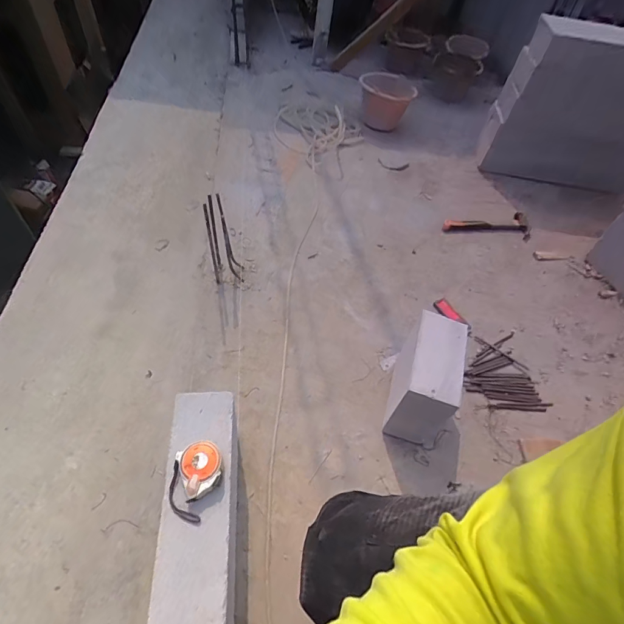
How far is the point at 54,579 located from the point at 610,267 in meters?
1.549

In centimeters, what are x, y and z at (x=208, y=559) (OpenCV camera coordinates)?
(-14.6, 35.1, 55.7)

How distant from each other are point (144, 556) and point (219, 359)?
42.5 cm

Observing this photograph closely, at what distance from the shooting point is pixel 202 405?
685mm

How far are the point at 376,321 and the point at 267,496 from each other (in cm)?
53.6

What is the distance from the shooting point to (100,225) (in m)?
1.329

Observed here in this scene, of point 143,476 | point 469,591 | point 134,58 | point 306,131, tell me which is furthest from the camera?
point 134,58

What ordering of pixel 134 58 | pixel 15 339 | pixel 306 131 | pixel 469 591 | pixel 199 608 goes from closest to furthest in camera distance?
pixel 469 591 → pixel 199 608 → pixel 15 339 → pixel 306 131 → pixel 134 58

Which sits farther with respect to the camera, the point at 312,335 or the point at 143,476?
the point at 312,335

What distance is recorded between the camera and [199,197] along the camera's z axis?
1.338 m

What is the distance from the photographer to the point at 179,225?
128.2 centimetres

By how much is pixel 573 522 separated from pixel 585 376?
3.467 feet

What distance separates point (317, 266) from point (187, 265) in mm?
391

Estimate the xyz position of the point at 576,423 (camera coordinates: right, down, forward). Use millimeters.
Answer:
(638, 269, 948)

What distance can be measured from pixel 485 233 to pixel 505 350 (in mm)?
454

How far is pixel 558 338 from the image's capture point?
3.656ft

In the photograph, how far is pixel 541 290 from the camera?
3.921 feet

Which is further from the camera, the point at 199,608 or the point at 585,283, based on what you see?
the point at 585,283

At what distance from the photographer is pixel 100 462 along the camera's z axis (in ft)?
2.762

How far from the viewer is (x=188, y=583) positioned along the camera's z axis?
53.9 cm

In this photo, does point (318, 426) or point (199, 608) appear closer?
point (199, 608)

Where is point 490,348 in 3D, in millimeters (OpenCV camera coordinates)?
(482, 99, 1062)

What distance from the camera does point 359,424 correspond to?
90.7 centimetres
